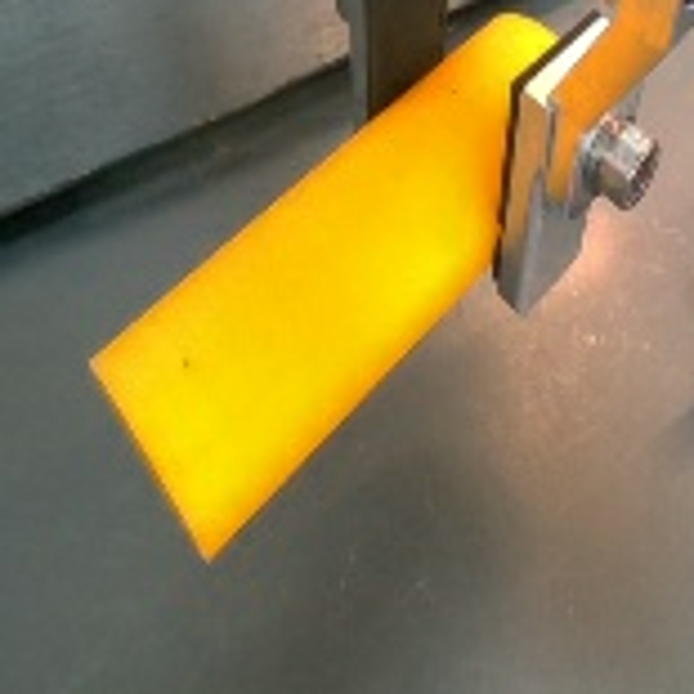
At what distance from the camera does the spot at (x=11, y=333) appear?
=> roughly 20.6 centimeters
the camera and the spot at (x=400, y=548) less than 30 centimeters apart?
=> yes
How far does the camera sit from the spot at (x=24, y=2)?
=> roughly 21.1 centimeters
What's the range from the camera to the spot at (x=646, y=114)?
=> roughly 23.7 centimeters
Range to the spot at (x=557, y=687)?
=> roughly 15.5 centimeters
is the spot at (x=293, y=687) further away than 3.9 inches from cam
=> yes
